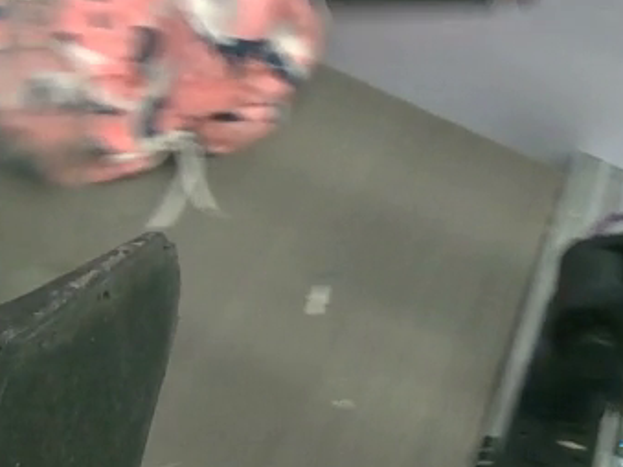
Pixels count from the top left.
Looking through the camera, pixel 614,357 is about 49 centimeters away.
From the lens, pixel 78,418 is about 11 centimeters away.
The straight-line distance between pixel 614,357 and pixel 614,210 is 29 centimeters.
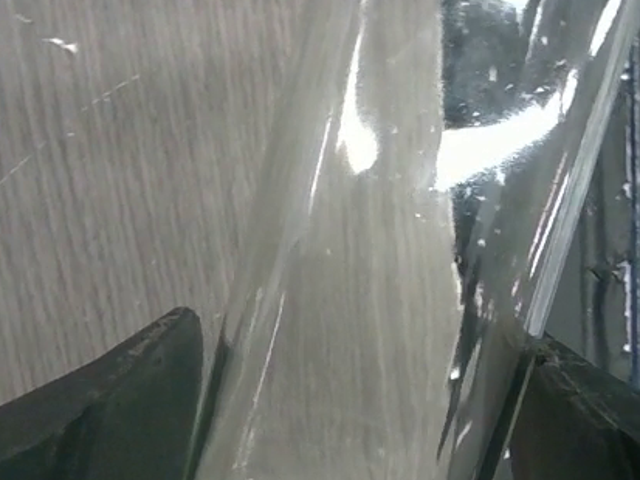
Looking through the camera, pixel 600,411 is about 9 centimeters away.
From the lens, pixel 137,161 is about 21 centimeters away.
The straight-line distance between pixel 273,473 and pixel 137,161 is 11 centimeters.
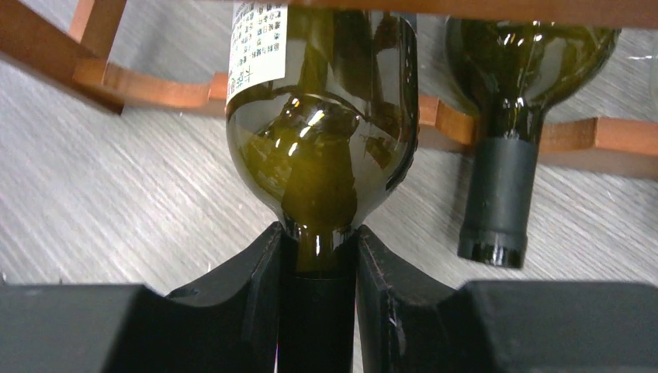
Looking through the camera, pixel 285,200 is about 11 centimeters away.
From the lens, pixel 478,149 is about 16 centimeters away.
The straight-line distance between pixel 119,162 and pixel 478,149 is 23 centimeters.
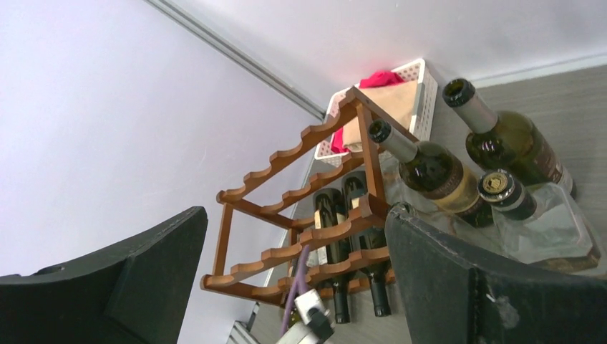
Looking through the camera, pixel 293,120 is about 103 centimeters away.
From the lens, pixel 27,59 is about 65 centimeters away.
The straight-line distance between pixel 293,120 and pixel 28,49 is 68 centimeters.
